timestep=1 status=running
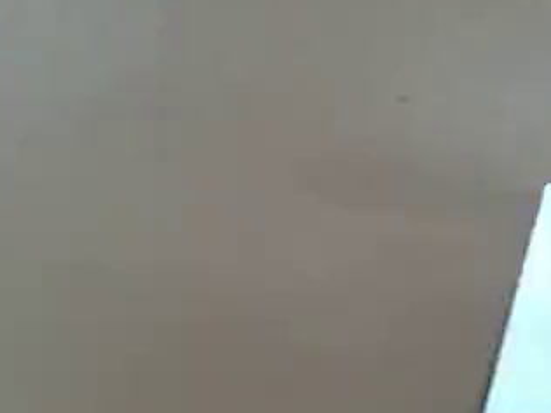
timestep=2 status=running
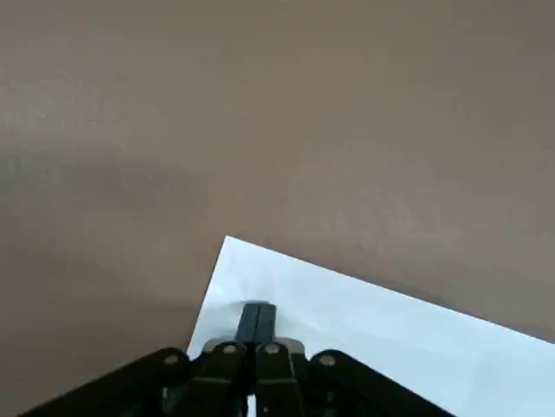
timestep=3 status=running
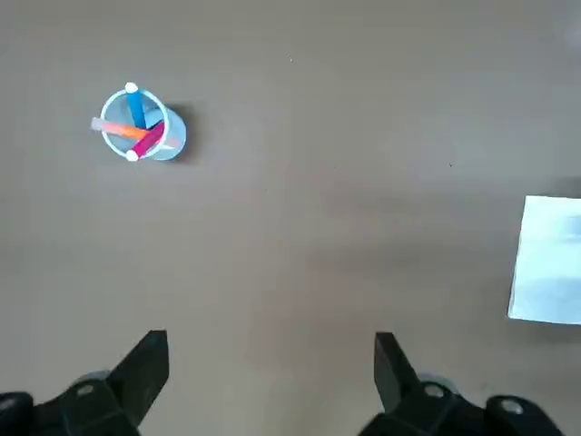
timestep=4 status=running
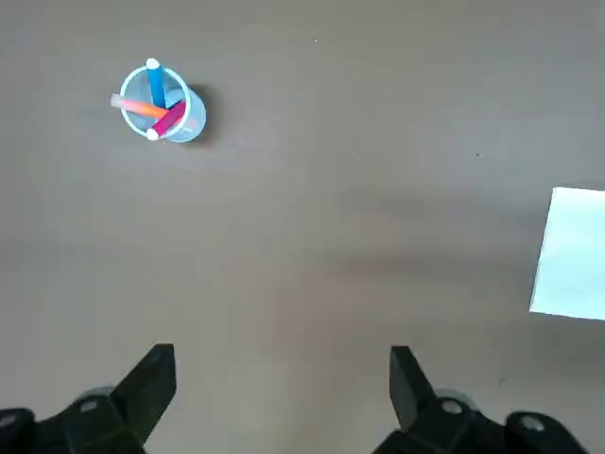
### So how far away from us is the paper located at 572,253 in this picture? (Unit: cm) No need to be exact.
Approx. 60 cm.

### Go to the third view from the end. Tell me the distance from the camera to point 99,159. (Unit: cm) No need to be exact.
Approx. 15 cm.

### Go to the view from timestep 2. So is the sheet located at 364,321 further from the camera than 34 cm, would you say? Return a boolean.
False

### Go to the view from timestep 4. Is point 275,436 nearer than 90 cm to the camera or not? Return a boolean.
True

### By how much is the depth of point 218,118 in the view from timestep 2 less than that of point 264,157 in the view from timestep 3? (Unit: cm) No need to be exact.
41 cm.

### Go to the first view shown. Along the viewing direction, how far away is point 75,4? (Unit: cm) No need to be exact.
Approx. 50 cm.

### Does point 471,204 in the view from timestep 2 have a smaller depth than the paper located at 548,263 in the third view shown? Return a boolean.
True

